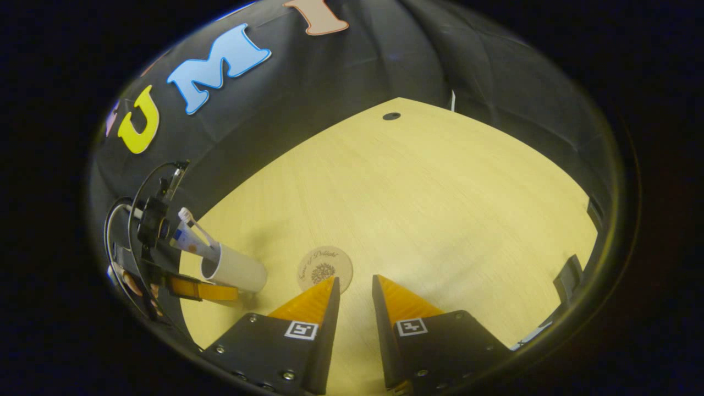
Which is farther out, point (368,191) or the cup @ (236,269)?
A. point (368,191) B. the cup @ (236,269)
A.
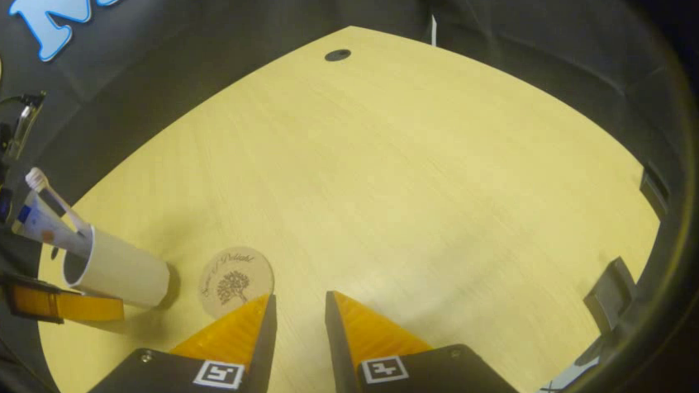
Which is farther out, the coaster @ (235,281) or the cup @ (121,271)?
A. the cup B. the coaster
B.
